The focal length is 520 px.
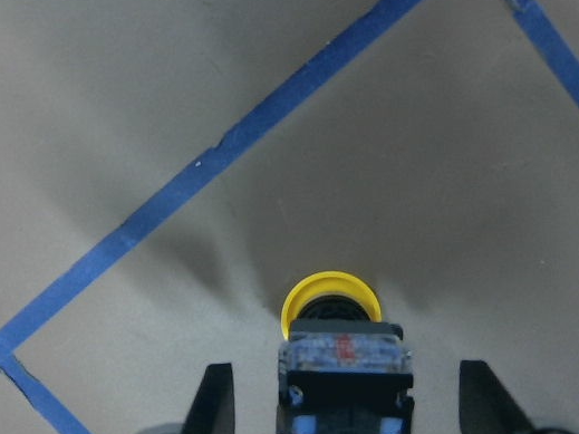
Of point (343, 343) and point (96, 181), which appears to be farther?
point (96, 181)

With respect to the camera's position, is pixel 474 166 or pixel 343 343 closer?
pixel 343 343

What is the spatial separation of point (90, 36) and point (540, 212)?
18.3 cm

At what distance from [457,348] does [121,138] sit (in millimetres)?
156

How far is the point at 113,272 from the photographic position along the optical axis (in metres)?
0.20

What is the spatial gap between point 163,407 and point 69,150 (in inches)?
4.29

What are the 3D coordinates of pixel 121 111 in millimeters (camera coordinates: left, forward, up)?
(63, 194, 40)

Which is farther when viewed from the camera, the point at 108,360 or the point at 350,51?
the point at 108,360

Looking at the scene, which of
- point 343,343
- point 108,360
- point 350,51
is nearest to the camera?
point 343,343

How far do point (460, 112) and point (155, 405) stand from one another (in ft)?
0.55

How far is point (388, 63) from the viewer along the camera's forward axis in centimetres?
19.0

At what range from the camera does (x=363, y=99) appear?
192 millimetres

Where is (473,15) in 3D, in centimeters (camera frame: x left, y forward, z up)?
(-6.8, 18.7, 7.5)

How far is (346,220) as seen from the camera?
0.658ft

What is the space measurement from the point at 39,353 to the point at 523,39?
0.733 ft

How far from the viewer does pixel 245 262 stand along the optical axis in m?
0.20

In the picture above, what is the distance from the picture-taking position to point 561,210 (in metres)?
0.20

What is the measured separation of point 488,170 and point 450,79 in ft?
0.12

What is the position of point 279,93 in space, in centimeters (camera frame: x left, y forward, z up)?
(0.4, 19.2, 4.6)

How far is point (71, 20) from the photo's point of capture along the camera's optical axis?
0.19m

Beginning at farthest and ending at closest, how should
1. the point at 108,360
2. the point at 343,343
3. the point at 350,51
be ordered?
the point at 108,360, the point at 350,51, the point at 343,343

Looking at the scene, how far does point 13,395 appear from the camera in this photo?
0.703ft

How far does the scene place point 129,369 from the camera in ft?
0.69
